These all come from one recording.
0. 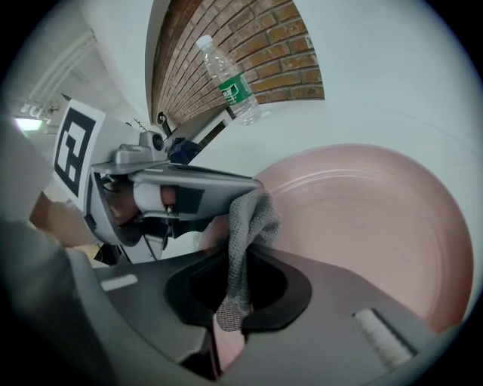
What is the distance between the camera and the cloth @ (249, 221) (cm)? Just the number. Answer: 9.8
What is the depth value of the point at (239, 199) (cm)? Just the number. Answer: 10.0
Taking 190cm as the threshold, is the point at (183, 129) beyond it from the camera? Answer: no
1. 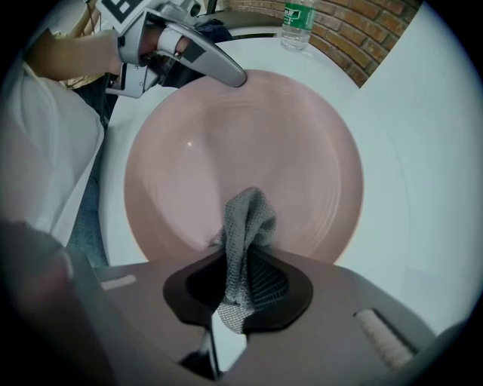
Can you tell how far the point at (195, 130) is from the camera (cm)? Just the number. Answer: 13.2
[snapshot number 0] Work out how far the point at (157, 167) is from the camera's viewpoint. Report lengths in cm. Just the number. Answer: 8.0
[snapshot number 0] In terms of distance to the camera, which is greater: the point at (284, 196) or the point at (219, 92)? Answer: point at (219, 92)
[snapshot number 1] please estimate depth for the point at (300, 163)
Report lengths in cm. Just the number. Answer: 11.6
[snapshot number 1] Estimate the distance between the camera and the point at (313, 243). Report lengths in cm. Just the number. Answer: 9.1
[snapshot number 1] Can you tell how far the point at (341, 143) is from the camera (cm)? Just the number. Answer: 9.4
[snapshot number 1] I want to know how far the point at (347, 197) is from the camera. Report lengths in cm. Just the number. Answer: 8.6
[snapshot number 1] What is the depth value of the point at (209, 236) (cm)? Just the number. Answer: 11.6
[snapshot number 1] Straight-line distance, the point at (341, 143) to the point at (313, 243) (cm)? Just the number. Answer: 10.7
